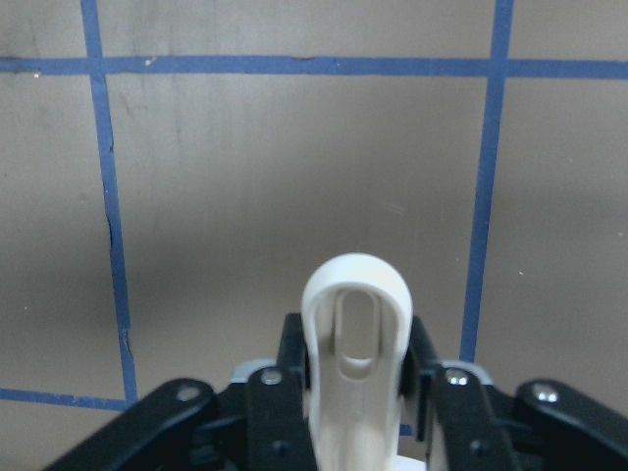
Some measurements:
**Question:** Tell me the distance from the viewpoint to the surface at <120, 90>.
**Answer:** 280 mm

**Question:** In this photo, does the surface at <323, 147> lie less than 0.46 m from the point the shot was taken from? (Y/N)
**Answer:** Y

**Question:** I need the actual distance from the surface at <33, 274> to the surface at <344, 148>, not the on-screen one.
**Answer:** 233 mm

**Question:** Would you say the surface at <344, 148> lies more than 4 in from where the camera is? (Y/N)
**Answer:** Y

